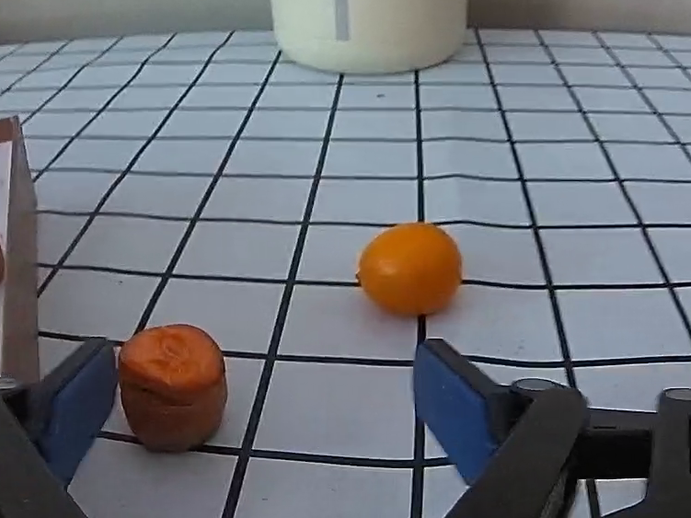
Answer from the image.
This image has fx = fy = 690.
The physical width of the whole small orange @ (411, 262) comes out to 3.4 centimeters.
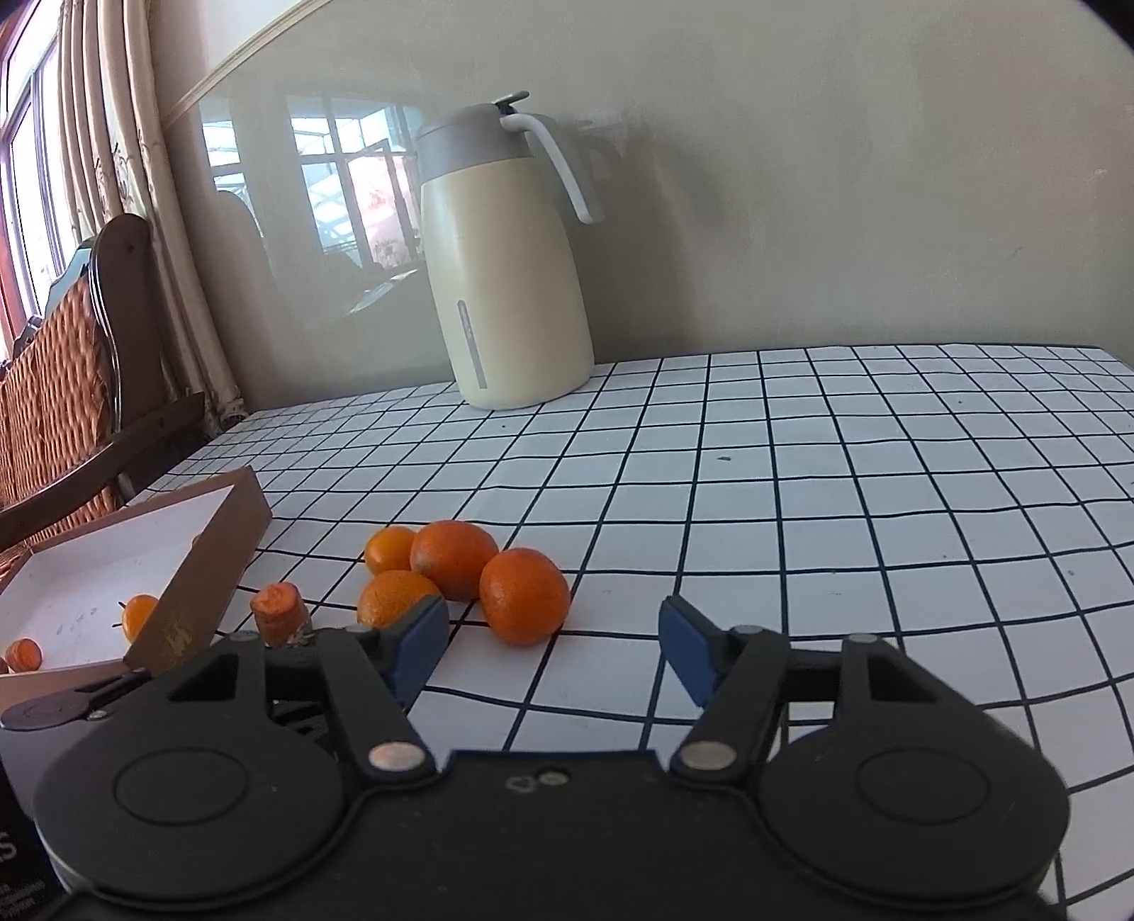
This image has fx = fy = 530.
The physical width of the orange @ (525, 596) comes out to 3.6 centimeters.
